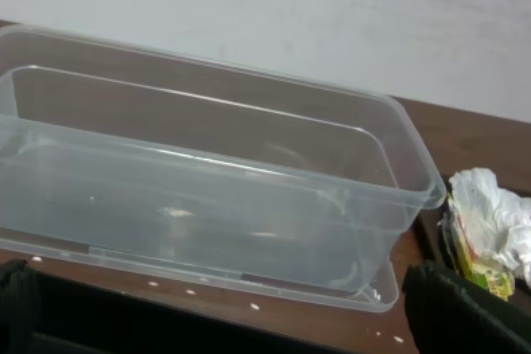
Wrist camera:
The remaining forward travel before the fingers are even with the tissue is 20.1 cm.
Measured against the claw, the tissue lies right.
